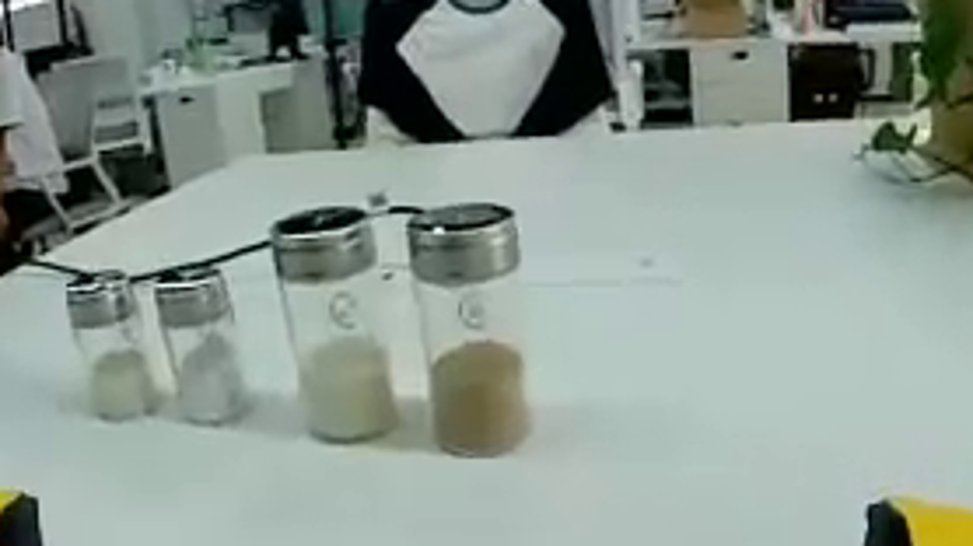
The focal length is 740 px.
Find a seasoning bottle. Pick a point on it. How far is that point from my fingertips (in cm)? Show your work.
Where the fingertips would meet: pixel (513, 476), depth ≈ 12.8 cm
Seasoning bottle: pixel (463, 246), depth ≈ 34.1 cm
Forward = object depth - fingertip depth = 34.1 - 12.8 = 21.3 cm
Right of the fingertips ≈ -0.6 cm
Down from the fingertips ≈ -2.2 cm
Straight-line distance = sqrt(forward^2 + right^2 + down^2) = sqrt(21.3^2 + (-0.6)^2 + (-2.2)^2) = 21.4 cm
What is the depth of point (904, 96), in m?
3.227
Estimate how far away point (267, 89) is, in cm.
384.3
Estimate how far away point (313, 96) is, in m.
4.348
